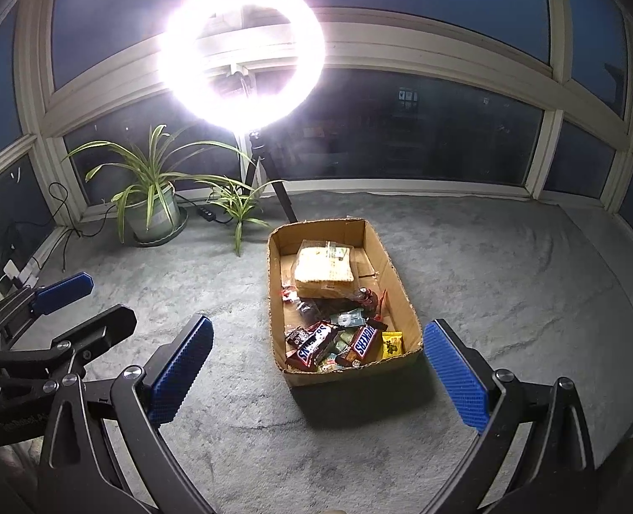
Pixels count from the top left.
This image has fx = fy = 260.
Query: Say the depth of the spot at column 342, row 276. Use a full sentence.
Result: Along the camera's viewing axis, the spot at column 342, row 276 is 342mm out.
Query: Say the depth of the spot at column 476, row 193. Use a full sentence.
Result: Along the camera's viewing axis, the spot at column 476, row 193 is 630mm out.
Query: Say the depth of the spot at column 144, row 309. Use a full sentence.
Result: Along the camera's viewing axis, the spot at column 144, row 309 is 374mm out.
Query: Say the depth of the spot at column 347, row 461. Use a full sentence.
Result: Along the camera's viewing axis, the spot at column 347, row 461 is 218mm out.
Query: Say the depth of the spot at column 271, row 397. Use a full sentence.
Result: Along the camera's viewing axis, the spot at column 271, row 397 is 280mm out.
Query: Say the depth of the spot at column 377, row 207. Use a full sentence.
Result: Along the camera's viewing axis, the spot at column 377, row 207 is 583mm out.
